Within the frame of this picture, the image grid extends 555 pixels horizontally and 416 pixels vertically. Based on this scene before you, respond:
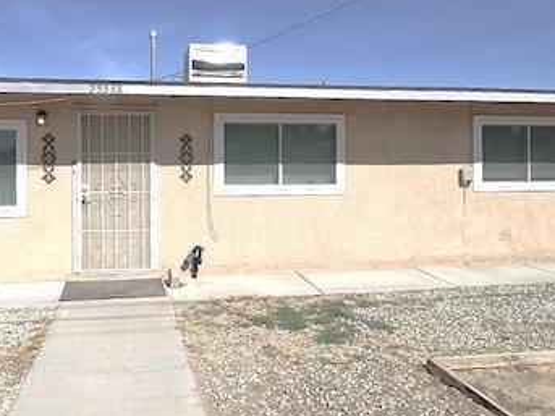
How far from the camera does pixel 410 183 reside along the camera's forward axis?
28.0 feet

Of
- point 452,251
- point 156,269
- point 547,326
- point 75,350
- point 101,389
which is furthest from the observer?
point 452,251

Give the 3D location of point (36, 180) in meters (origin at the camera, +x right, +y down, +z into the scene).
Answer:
(-3.20, -0.36, 6.87)

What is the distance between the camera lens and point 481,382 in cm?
437

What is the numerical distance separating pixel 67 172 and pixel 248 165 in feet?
8.28

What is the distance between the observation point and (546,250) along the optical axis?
929cm

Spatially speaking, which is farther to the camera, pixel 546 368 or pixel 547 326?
pixel 547 326

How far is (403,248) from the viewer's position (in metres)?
8.58

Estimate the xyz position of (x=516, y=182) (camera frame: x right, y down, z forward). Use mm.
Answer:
(3685, -428, 9125)

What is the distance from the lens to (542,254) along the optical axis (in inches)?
366

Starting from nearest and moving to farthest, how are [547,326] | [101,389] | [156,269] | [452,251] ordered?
[101,389] → [547,326] → [156,269] → [452,251]

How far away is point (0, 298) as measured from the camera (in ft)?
20.2

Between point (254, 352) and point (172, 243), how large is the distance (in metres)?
3.07

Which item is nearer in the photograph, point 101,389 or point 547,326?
point 101,389

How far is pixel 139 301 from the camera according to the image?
20.4ft

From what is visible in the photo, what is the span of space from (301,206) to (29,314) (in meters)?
4.00

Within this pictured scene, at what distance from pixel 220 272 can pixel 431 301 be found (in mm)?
2750

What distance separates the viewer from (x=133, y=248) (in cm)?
740

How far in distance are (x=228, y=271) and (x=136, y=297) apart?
1708 millimetres

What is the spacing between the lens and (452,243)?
881cm

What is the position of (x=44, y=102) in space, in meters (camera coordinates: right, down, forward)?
(-3.10, -1.39, 6.83)

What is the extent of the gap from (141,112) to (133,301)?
2613 mm

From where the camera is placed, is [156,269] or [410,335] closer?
[410,335]
